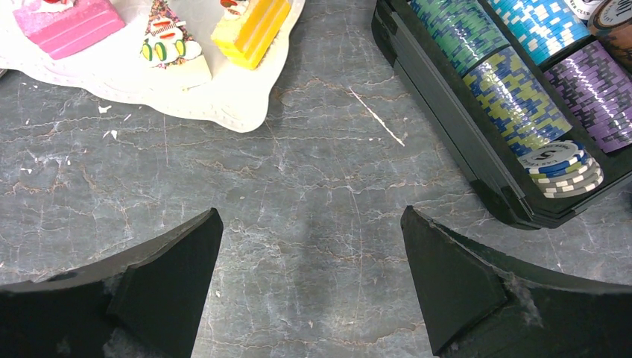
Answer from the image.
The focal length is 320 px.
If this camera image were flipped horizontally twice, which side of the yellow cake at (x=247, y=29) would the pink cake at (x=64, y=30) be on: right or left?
left
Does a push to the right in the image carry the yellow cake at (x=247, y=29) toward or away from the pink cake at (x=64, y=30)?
away from
